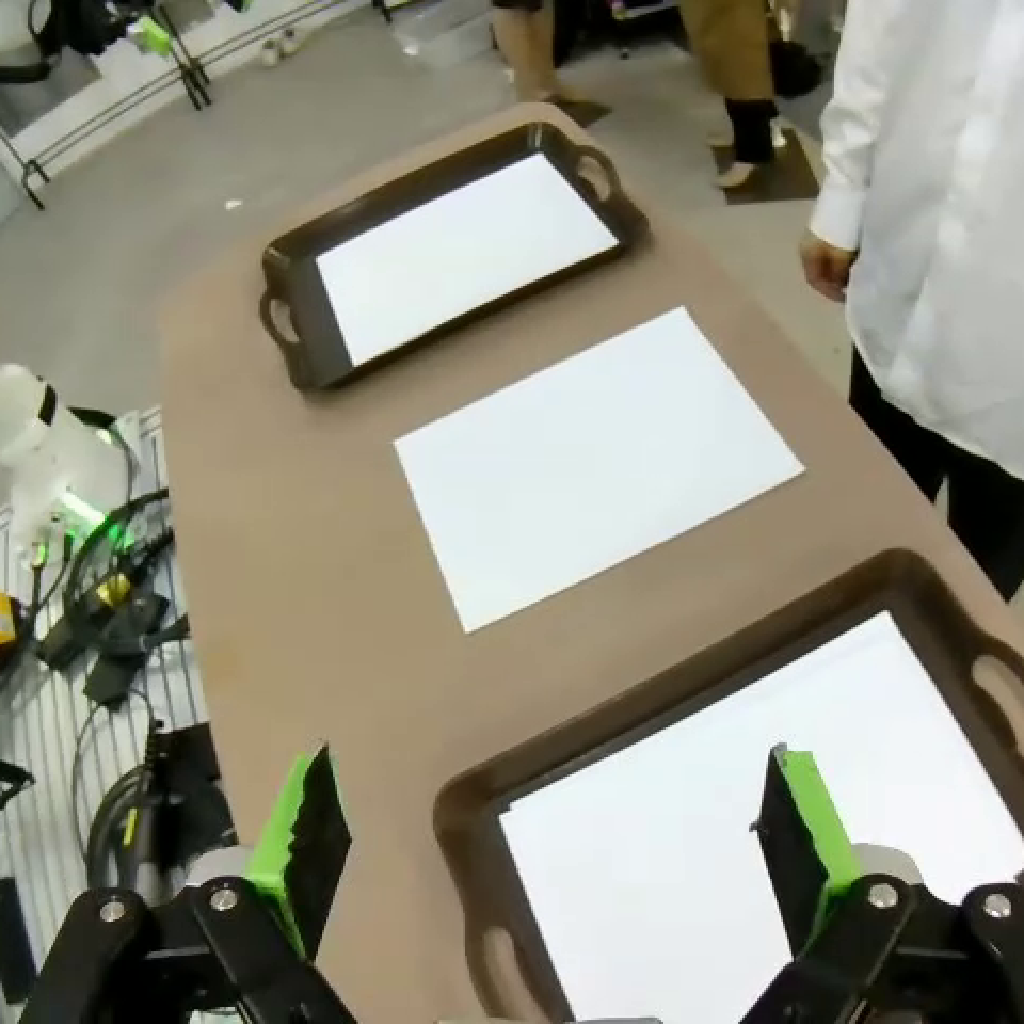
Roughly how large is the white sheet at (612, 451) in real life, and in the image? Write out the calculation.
Actual span ≈ 29.3 cm
Opposite edges: (428, 538), (743, 390)
Span in the image = √((743 − 428)² + (538 − 390)²) = 348 px
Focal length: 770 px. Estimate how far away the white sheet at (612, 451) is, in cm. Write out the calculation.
Distance = focal length × actual span / span in the image = 770 × 29.3 / 348 = 64.8 cm
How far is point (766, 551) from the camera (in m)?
0.561
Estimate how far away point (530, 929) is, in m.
0.464
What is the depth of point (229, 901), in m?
0.091
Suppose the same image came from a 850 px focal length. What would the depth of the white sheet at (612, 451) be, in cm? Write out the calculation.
Distance = focal length × actual span / span in the image = 850 × 29.3 / 348 = 71.6 cm
